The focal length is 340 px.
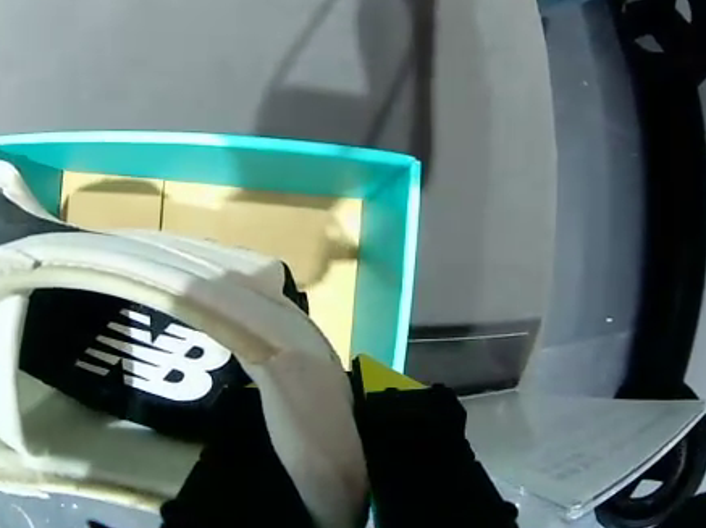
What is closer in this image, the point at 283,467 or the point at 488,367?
the point at 283,467

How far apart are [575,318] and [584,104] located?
109.2cm

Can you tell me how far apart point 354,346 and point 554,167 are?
370mm

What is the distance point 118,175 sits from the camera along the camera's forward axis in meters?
0.290

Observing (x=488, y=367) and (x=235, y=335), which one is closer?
(x=235, y=335)

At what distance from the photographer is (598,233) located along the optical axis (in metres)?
1.394

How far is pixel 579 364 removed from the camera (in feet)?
4.793

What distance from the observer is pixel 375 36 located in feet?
1.132

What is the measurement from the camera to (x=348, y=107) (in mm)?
349

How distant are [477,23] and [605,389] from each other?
2.122 meters

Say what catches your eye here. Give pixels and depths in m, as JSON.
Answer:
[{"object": "box", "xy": [386, 265], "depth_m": 0.269}]

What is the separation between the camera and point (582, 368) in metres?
1.473

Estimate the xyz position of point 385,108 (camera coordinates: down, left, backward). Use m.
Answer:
(-0.175, -0.037, -0.358)

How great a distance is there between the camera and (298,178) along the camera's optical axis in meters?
0.276

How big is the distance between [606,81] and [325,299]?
6.828 feet

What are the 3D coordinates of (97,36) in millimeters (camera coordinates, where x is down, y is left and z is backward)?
(-280, 330, -270)

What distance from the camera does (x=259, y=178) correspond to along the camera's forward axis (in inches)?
11.25

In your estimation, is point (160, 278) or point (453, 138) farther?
point (453, 138)
